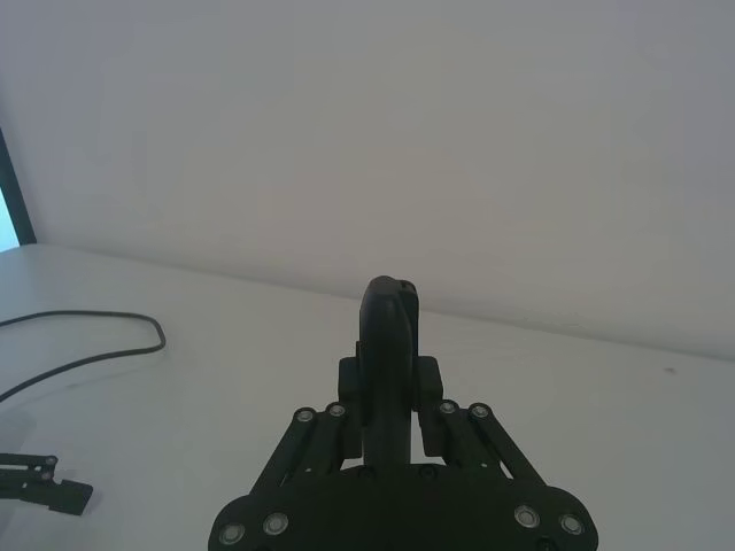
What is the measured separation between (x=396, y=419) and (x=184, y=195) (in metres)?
0.512

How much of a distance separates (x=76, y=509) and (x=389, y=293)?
0.808 ft

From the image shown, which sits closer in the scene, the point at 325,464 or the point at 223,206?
the point at 325,464

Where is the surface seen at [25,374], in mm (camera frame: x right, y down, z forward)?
(-297, 86, 385)

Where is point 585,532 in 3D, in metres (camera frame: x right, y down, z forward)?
(0.046, 0.055, 0.095)

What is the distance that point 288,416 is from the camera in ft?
1.098

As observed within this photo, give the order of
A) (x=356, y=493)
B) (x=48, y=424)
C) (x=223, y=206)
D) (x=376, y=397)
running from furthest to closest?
(x=223, y=206) → (x=48, y=424) → (x=376, y=397) → (x=356, y=493)

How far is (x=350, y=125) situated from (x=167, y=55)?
0.758 feet

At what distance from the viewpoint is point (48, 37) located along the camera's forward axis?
1.788 ft

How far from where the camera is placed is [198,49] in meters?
0.493

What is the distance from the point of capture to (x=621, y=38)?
0.377 meters

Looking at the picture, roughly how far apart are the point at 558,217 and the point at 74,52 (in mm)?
596

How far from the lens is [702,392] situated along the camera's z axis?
1.280 feet

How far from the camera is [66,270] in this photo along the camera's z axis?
588mm

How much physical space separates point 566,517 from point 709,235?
429 mm

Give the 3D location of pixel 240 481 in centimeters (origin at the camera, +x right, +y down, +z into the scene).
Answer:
(-8.1, 13.0, 28.2)

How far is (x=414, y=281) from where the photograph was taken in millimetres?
527

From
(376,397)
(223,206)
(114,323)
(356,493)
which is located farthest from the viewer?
(223,206)

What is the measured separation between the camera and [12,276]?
56.8cm

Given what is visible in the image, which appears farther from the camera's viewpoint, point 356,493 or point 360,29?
point 360,29

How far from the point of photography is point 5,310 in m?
0.486

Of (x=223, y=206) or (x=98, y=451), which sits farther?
(x=223, y=206)

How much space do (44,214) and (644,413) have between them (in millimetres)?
801
